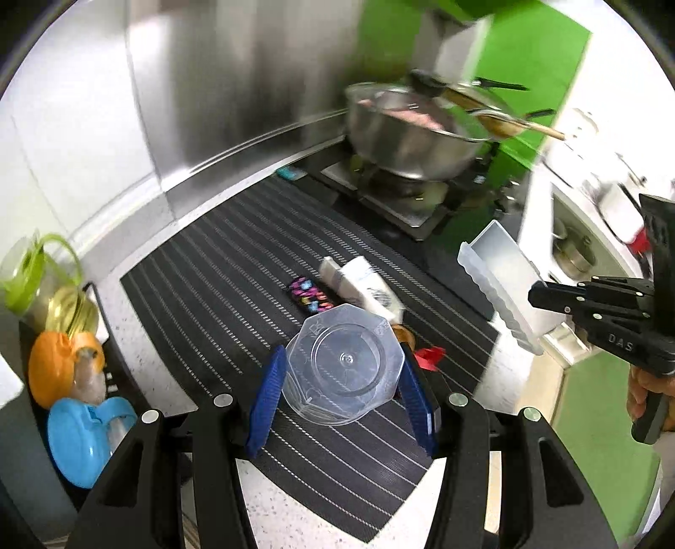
<question>How far away does the surface at (545,390) sit from the point where this was shot? (Unit: cm)</question>
<answer>103.0 cm</answer>
<question>Which is more close to camera, the surface at (315,487) or the surface at (388,188)?</question>
<answer>the surface at (315,487)</answer>
<question>Any idea how far the surface at (184,373) is from the surface at (388,188)? (Unit: cm)</question>
<answer>39.4 cm</answer>
<question>how far away is the surface at (430,310) from the camera in this shot
(Unit: cm)</question>
<answer>30.7 cm</answer>
<question>Which is further off, the surface at (511,202) or the surface at (184,373)?</question>
<answer>the surface at (511,202)</answer>
<question>How far is the surface at (370,74) from me, looking through this camera? (Unit: cm)</question>
<answer>45.1 cm</answer>
